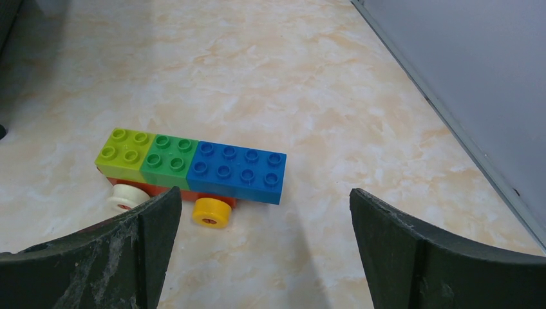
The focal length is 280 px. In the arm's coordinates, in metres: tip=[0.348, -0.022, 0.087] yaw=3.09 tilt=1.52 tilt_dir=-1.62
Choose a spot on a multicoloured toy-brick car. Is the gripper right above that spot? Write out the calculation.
Multicoloured toy-brick car: at (149, 162)
Where the gripper would land: (262, 245)
Error right in the image: about -0.077 m
Error up in the image: about 0.034 m
Image right, in the arm's axes = (cos(yaw), sin(yaw)) = (cos(3.09), sin(3.09)) = (-0.999, 0.052)
Image up, in the arm's axes = (-sin(yaw), cos(yaw)) = (-0.052, -0.999)
Move = error right * image right + error up * image up = -0.077 * (-0.999, 0.052) + 0.034 * (-0.052, -0.999) = (0.075, -0.038) m
Goal = tip + move = (0.348, -0.022) + (0.075, -0.038) = (0.423, -0.060) m
Distance to move = sqrt(0.075^2 + (-0.038)^2) = 0.084 m
Lined up (within 0.02 m)? 0.084 >= 0.02, so no
